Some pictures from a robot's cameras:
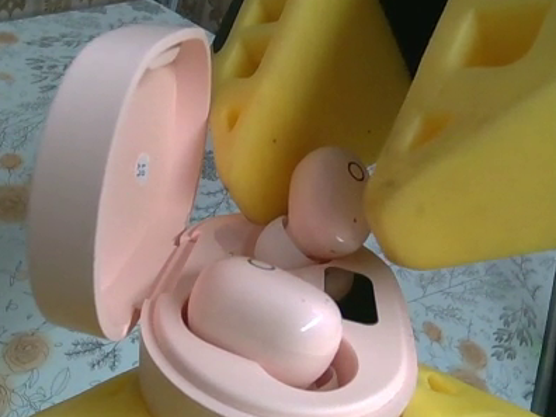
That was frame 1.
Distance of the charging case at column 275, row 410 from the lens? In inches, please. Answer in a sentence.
By my estimate, the charging case at column 275, row 410 is 2.4 inches from the camera.
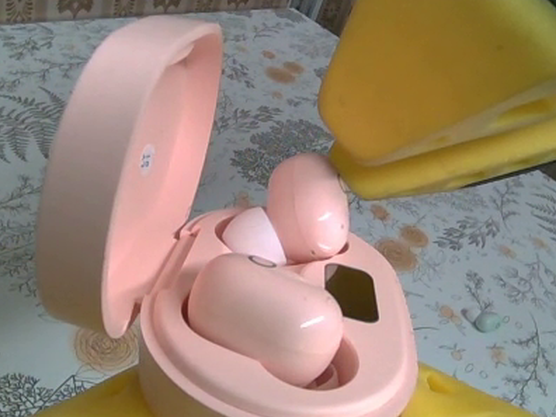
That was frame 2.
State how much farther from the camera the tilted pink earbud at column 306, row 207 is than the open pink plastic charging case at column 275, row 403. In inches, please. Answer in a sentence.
The range offset of the tilted pink earbud at column 306, row 207 beyond the open pink plastic charging case at column 275, row 403 is 1.2 inches.
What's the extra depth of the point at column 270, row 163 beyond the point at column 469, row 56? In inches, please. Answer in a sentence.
Relative to the camera, the point at column 270, row 163 is deeper than the point at column 469, row 56 by 18.1 inches.
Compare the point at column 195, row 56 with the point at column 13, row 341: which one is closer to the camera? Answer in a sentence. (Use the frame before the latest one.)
Of the point at column 195, row 56 and the point at column 13, row 341, nearest the camera position is the point at column 195, row 56.
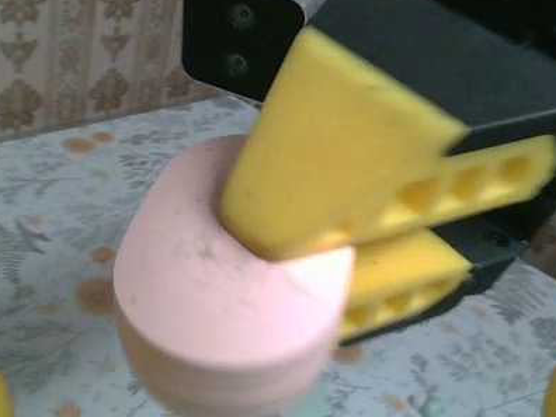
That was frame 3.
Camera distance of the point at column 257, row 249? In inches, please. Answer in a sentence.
From where the picture was taken, the point at column 257, row 249 is about 3.8 inches away.
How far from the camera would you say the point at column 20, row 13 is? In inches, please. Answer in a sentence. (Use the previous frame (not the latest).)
The camera is separated from the point at column 20, row 13 by 24.1 inches.
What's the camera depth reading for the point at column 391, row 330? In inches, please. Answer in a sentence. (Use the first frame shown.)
By my estimate, the point at column 391, row 330 is 3.1 inches from the camera.
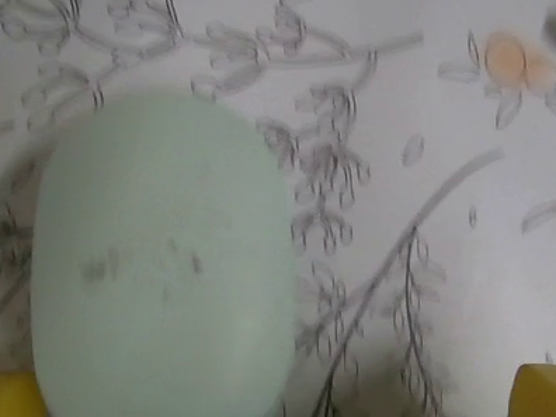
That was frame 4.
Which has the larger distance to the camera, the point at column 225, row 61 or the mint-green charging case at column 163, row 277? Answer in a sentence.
Of the pair the point at column 225, row 61 and the mint-green charging case at column 163, row 277, the one farther out is the point at column 225, row 61.
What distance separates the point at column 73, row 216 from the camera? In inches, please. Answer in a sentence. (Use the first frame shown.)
The estimated depth of the point at column 73, row 216 from the camera is 2.3 inches.
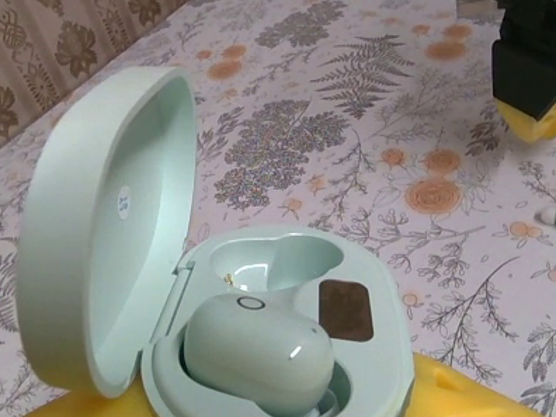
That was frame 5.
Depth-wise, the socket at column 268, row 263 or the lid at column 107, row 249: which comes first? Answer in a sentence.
Of the lid at column 107, row 249 and the socket at column 268, row 263, the one nearer the lens is the lid.
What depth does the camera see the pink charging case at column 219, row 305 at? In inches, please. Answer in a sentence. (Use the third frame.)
Along the camera's viewing axis, the pink charging case at column 219, row 305 is 3.6 inches out.
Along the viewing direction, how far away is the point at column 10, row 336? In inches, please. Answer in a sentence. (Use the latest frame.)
By my estimate, the point at column 10, row 336 is 15.2 inches from the camera.
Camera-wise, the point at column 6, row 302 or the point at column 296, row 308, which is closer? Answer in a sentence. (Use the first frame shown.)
Depth-wise, of the point at column 6, row 302 and the point at column 296, row 308, the nearer is the point at column 296, row 308.
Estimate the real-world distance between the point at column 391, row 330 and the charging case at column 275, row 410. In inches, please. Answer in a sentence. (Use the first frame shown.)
Taking depth into account, the point at column 391, row 330 and the charging case at column 275, row 410 are 1.0 inches apart.
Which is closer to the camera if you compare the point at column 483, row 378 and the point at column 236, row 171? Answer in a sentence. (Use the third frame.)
Comparing the point at column 483, row 378 with the point at column 236, row 171, the nearer to the camera is the point at column 236, row 171.
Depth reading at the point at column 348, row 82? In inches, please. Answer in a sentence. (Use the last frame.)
The distance between the lens and the point at column 348, row 82 is 21.5 inches.
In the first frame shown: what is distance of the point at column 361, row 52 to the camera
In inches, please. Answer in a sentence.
Looking through the camera, the point at column 361, row 52 is about 4.6 inches away.
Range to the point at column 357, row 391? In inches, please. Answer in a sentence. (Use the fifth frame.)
The camera sees the point at column 357, row 391 at a depth of 2.8 inches.
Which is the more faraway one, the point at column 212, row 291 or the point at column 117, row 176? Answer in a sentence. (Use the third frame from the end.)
Comparing the point at column 212, row 291 with the point at column 117, row 176, the object at greater depth is the point at column 117, row 176.
